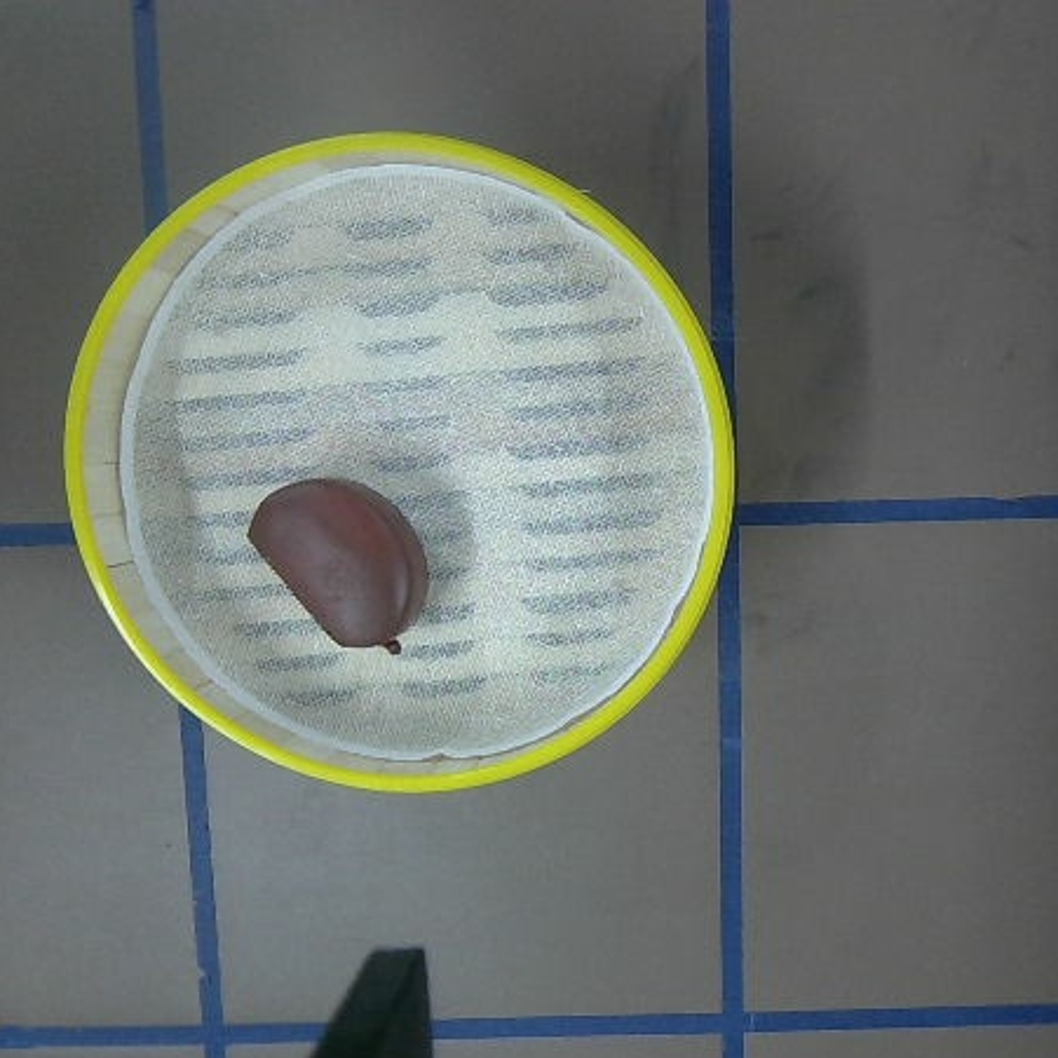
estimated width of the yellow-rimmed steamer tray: 23 cm
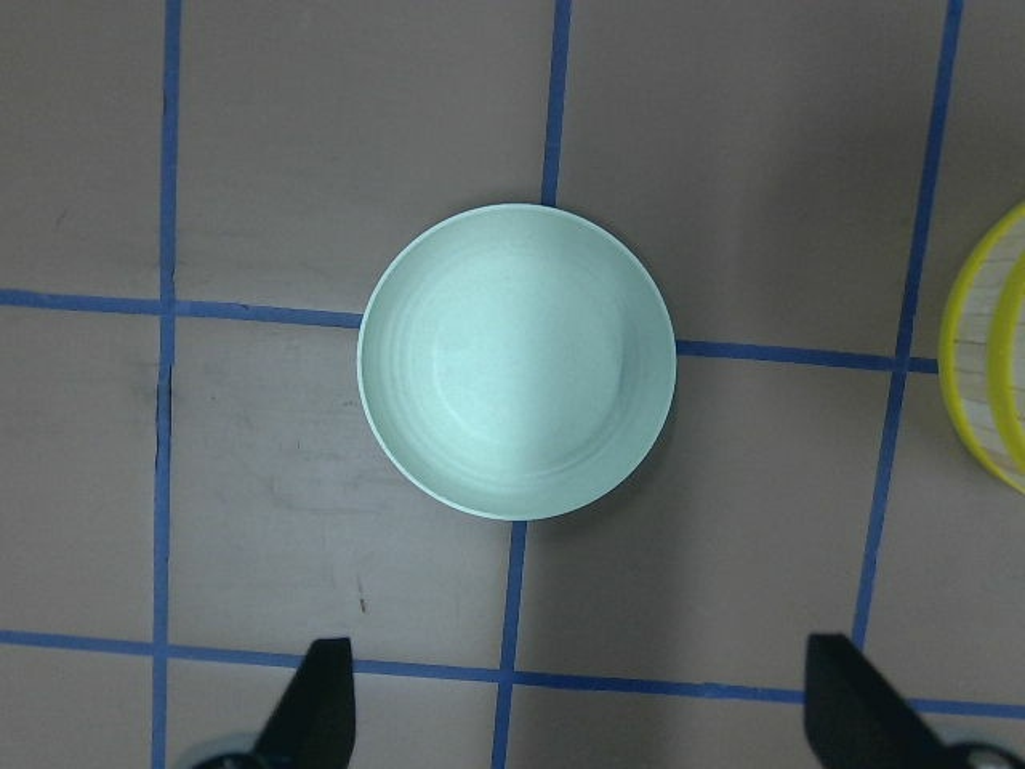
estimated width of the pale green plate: 20 cm
